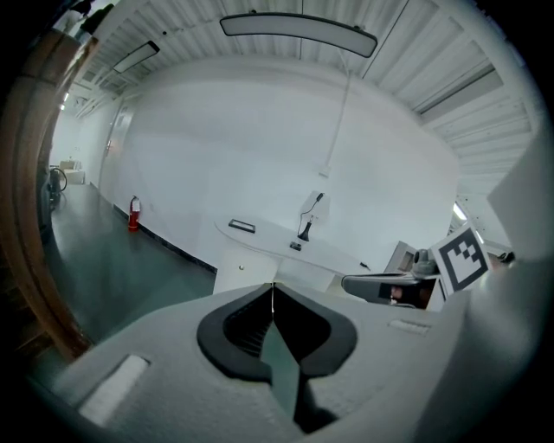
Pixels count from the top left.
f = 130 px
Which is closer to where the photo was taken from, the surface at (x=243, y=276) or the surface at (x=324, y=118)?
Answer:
the surface at (x=243, y=276)
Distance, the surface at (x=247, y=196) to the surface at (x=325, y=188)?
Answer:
about 70.2 cm
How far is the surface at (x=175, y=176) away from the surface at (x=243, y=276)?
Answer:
about 131.7 cm
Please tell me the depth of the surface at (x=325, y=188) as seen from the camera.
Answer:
about 107.9 cm
